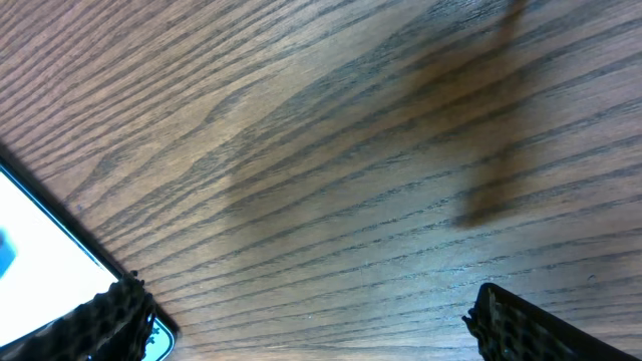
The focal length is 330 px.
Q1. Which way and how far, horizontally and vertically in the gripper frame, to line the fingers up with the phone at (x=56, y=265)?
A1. left by 14.6cm, down by 4.8cm

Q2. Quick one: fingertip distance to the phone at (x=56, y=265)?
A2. 16.9cm

